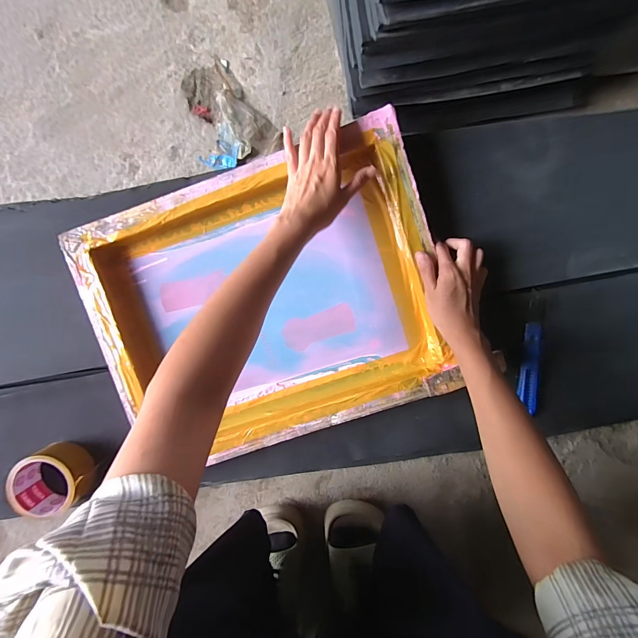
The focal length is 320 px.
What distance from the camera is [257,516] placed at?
45.7cm

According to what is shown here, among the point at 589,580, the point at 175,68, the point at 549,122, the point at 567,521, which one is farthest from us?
the point at 175,68

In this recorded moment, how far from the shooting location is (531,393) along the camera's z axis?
44.9 centimetres

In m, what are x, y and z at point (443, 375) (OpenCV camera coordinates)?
(0.158, 0.072, 0.407)

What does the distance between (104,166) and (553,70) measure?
643 mm

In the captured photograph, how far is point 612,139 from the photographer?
440mm

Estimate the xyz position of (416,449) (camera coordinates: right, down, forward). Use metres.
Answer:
(0.148, 0.198, 0.487)

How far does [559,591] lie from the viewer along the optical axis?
0.236 m

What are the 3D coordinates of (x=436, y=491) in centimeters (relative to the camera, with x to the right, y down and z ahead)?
(19.1, 28.0, 52.0)

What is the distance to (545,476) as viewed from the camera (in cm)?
29.0

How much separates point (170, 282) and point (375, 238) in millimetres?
292

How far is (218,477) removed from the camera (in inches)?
19.27

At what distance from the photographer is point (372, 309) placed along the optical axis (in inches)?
17.66

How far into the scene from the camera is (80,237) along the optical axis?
1.402 feet

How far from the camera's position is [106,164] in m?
0.511

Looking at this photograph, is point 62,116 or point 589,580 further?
point 62,116

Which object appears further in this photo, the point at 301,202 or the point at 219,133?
the point at 219,133

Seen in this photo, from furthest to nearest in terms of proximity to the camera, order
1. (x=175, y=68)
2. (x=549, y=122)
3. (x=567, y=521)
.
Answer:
(x=175, y=68) → (x=549, y=122) → (x=567, y=521)

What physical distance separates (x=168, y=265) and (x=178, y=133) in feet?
0.725

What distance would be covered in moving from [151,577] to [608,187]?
25.20 inches

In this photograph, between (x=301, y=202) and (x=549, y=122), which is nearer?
(x=301, y=202)

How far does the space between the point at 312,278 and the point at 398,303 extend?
12.4cm

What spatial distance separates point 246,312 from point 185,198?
0.228 m
